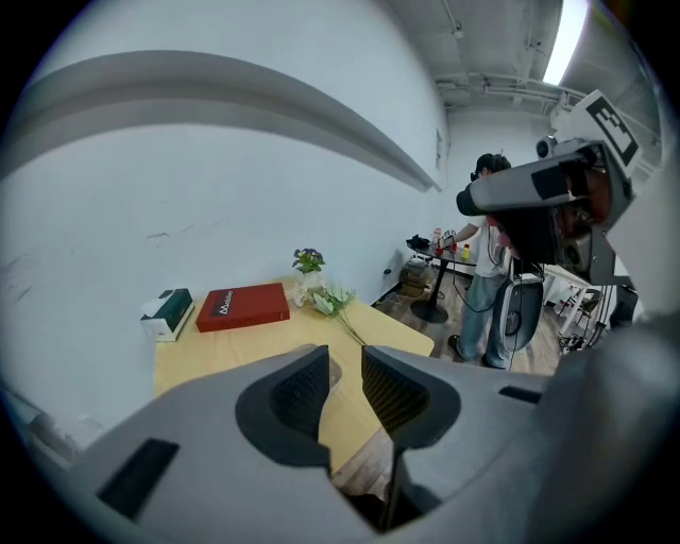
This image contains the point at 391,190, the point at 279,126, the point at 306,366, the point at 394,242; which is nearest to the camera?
the point at 306,366

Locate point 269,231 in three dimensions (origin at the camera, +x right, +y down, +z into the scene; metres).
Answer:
(-0.289, -0.153, 0.598)

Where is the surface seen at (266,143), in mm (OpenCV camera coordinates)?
(-279, -463, 469)

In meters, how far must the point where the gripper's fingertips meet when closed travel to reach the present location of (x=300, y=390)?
0.049

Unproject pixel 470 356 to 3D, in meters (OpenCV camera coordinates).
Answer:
(1.054, 0.718, 1.014)

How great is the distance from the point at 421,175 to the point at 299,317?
197.9 cm

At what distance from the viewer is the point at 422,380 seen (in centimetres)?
6.0

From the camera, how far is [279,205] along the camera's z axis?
59.9 centimetres

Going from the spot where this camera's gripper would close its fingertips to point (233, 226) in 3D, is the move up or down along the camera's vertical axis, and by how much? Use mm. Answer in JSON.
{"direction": "up", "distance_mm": 202}

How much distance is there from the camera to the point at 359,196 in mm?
968

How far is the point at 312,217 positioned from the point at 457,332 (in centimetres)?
167.8

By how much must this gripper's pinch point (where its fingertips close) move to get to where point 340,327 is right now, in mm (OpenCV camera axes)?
(-12, 102, 302)

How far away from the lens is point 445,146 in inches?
77.31

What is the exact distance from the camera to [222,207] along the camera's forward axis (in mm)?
441

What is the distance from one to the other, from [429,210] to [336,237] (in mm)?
2211

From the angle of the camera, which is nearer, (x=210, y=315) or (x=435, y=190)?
(x=210, y=315)

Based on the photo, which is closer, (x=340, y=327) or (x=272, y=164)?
(x=340, y=327)

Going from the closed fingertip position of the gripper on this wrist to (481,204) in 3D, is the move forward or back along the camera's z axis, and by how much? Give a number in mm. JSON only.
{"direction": "back", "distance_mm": 24}

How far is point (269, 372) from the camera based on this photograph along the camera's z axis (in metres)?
0.071

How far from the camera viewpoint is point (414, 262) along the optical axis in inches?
81.24

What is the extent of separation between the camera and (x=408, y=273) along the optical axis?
199.3 centimetres

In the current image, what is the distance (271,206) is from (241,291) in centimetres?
34.0

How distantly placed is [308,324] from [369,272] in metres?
0.994

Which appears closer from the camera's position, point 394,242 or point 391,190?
point 391,190

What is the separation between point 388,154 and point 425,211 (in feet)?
4.808

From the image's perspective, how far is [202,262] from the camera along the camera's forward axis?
43.7cm

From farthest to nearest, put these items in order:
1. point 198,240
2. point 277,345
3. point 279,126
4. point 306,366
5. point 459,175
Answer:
point 459,175, point 279,126, point 198,240, point 277,345, point 306,366
